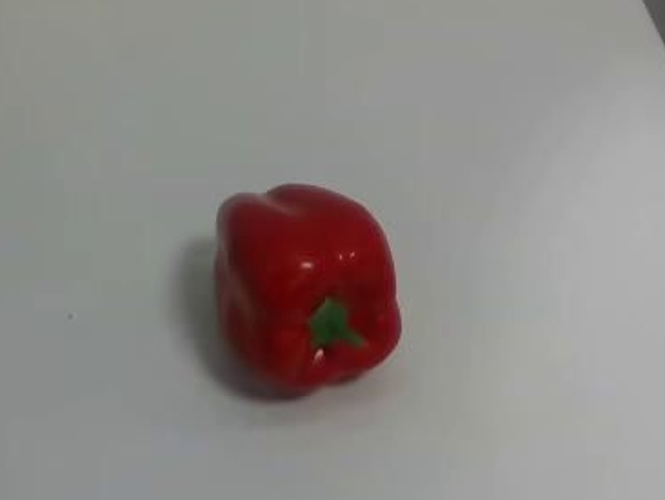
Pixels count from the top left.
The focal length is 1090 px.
pepper pixel: <307, 284>
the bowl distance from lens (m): no bowl in view
depth of point <6, 137> (m): 0.535
estimated 3D distance, point <416, 251> to point <42, 162> (m): 0.185
